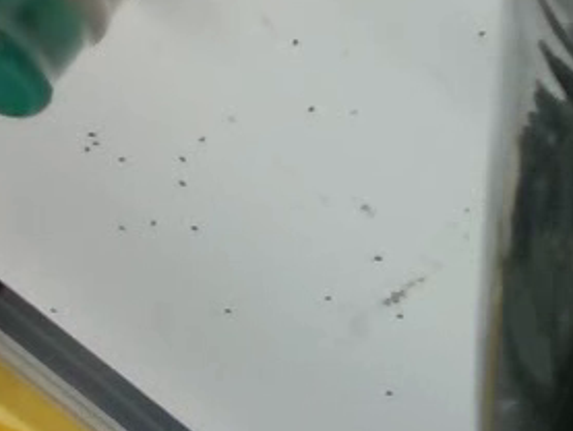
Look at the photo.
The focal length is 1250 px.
distance camera the point at x=464, y=117
(Unit: millimetres) Tell me briefly. Answer: Maybe 417 mm.
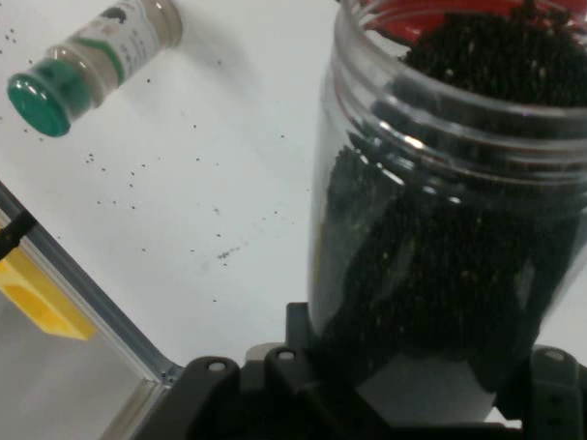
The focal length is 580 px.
distance camera the point at x=53, y=330
(Unit: millimetres) Tell me briefly. Answer: Maybe 1051 mm.
